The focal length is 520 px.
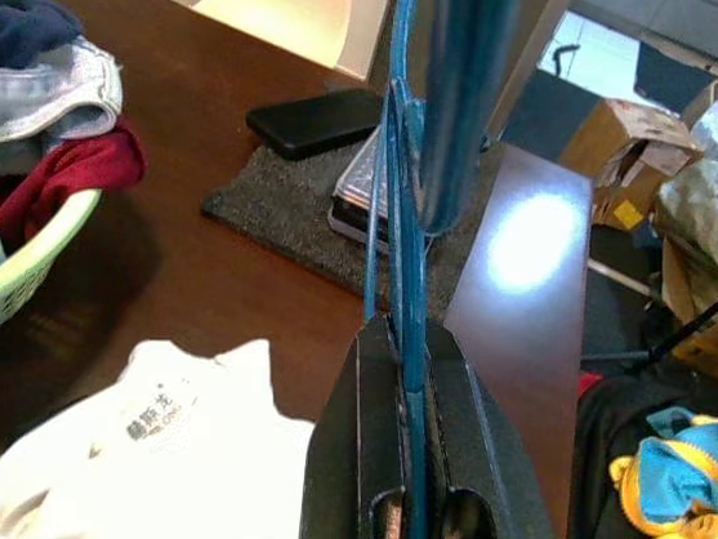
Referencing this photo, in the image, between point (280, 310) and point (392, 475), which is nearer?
point (392, 475)

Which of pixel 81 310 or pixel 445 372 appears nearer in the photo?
pixel 445 372

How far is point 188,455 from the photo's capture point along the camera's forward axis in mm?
220

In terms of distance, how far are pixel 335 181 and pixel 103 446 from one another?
315 millimetres

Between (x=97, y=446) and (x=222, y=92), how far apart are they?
0.418 m

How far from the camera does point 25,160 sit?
301 mm

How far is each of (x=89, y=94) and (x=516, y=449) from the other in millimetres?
317

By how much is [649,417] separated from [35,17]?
0.653m

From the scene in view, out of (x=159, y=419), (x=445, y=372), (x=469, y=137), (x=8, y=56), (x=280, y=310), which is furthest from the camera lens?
(x=280, y=310)

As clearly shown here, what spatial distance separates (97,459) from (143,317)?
0.488 ft

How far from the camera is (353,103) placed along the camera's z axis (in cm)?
55.1

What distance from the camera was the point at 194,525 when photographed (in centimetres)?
20.2

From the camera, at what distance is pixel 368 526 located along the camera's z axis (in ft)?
0.200

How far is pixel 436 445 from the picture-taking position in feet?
0.231

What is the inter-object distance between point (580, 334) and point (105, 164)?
37.6 cm

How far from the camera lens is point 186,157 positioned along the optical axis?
0.461 metres

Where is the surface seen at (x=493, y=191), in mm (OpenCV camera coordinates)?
(136, -79, 530)

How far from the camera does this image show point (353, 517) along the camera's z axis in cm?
6.3

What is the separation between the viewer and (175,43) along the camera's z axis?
0.577 meters

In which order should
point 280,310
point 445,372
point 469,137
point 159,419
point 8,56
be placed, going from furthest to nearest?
point 280,310 > point 8,56 > point 159,419 > point 445,372 > point 469,137

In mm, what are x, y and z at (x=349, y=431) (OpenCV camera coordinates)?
(-1, 22, 73)

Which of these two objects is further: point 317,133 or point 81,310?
point 317,133

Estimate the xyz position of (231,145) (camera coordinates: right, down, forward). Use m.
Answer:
(-0.120, -0.117, 0.490)
